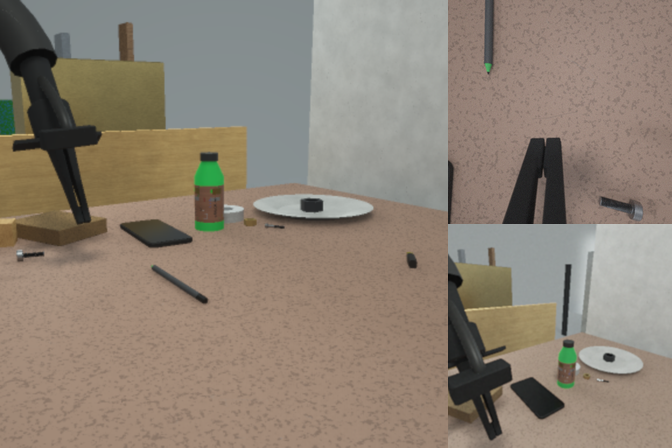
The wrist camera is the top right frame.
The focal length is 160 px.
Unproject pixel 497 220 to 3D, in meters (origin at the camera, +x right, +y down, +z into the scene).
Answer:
(-0.062, 0.107, 0.158)

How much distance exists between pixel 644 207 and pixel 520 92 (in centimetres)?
15.8

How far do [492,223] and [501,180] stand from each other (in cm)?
4.3

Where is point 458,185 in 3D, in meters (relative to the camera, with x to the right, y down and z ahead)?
(-0.103, 0.075, 0.162)

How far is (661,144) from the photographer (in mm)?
147

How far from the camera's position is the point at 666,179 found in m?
0.146

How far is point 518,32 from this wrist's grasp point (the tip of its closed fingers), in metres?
0.121

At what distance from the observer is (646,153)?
5.81 inches

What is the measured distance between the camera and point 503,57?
160mm

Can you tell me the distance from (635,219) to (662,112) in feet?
0.315

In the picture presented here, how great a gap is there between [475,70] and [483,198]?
12.9 cm

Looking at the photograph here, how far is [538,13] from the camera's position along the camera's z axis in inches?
6.23

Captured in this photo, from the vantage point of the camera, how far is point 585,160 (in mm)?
152

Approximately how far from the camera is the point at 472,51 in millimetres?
163

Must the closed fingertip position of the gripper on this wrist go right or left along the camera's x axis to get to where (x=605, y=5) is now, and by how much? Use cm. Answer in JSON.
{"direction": "right", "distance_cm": 5.2}

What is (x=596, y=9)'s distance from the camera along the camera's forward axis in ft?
0.505

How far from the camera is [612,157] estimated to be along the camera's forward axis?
15.0cm

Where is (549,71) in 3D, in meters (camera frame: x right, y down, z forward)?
(-0.010, -0.039, 0.156)

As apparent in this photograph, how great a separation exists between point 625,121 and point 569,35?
9.8 cm

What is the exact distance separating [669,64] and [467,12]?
205mm

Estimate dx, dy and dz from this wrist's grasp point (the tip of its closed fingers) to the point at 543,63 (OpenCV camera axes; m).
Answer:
(-0.008, -0.067, 0.060)
